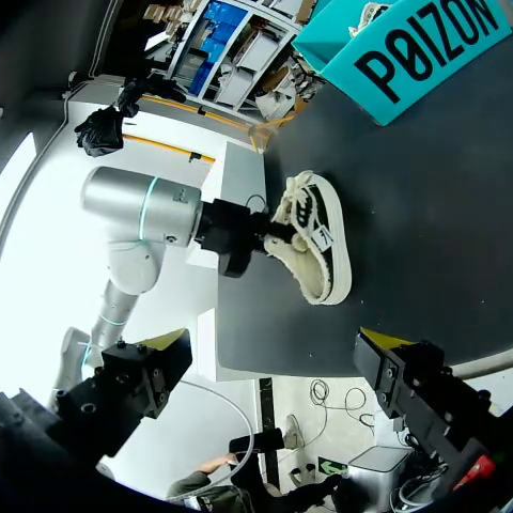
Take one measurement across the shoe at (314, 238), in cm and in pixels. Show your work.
True span ~ 13.0 cm
Opposite edges: (264, 246), (344, 234)
Span in pixels = sqrt((344 - 264)**2 + (246 - 234)**2) = 81 px
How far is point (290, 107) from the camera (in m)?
2.089
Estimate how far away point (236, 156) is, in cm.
65.4
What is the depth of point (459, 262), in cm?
19.6
